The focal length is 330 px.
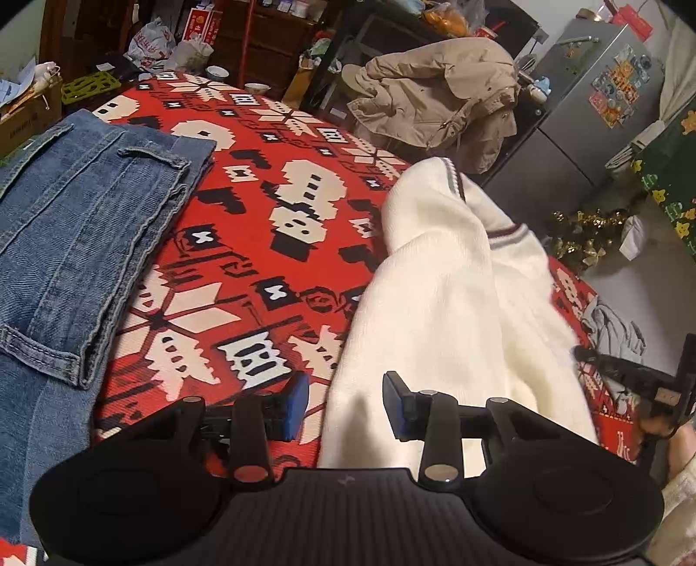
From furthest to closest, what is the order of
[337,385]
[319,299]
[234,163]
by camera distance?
[234,163], [319,299], [337,385]

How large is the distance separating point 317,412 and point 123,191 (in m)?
0.189

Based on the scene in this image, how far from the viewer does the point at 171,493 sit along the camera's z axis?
4.8 centimetres

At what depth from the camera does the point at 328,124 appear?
0.397 m

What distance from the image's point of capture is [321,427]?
0.601 ft

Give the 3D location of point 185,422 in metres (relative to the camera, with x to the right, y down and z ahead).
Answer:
(-0.044, 0.032, 0.077)

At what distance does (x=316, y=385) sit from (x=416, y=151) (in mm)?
859

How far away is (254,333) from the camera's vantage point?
0.642ft

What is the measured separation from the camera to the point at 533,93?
1056 millimetres

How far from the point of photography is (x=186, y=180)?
211mm

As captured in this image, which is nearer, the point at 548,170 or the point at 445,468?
the point at 445,468

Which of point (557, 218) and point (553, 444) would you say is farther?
point (557, 218)

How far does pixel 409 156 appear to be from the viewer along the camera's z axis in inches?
34.55

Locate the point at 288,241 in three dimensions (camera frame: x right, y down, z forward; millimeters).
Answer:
(-46, -49, 250)

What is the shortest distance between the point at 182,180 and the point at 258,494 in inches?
8.85

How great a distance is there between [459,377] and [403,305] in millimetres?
66

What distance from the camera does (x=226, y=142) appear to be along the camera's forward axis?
0.932 ft

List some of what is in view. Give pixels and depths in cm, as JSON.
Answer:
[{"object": "white knitted sweater", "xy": [453, 305], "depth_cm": 23.8}, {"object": "red patterned tablecloth", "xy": [261, 244], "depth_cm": 23.6}, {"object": "beige coat", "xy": [440, 100], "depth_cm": 77.9}, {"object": "grey fridge", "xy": [587, 113], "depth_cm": 96.4}]
